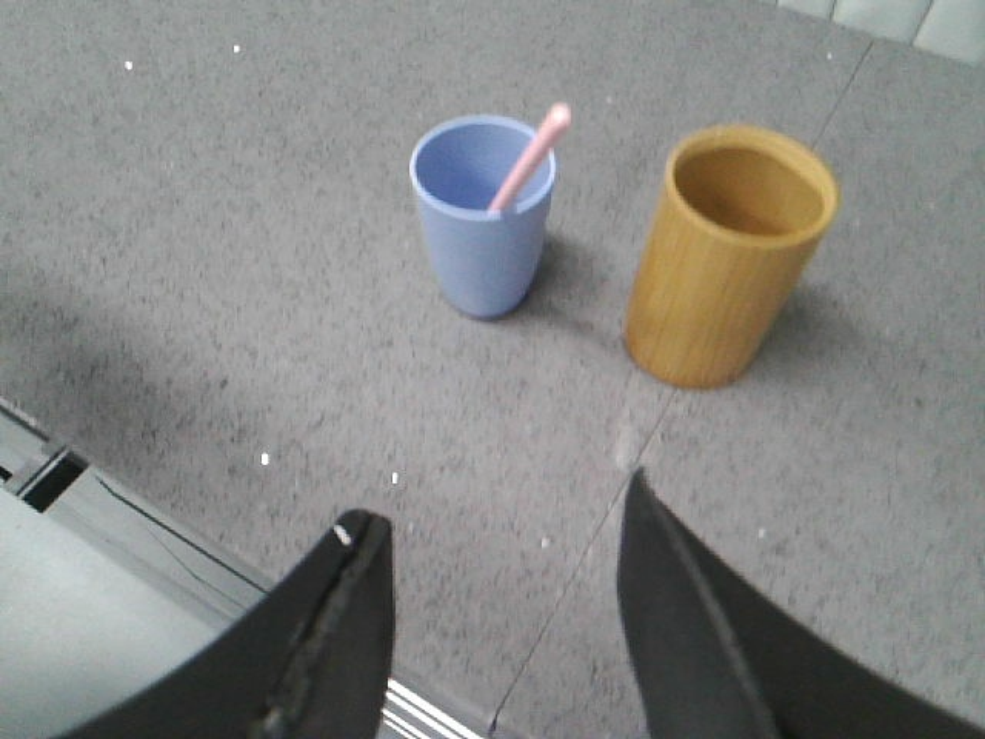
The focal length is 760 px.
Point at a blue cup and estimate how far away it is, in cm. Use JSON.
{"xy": [484, 253], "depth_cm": 40.7}
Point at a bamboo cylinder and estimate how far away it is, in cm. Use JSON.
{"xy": [747, 207], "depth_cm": 41.6}
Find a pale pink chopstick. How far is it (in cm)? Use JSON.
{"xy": [556, 123], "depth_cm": 28.1}
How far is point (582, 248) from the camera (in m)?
0.512
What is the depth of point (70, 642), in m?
1.111
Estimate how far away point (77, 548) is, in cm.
118.9
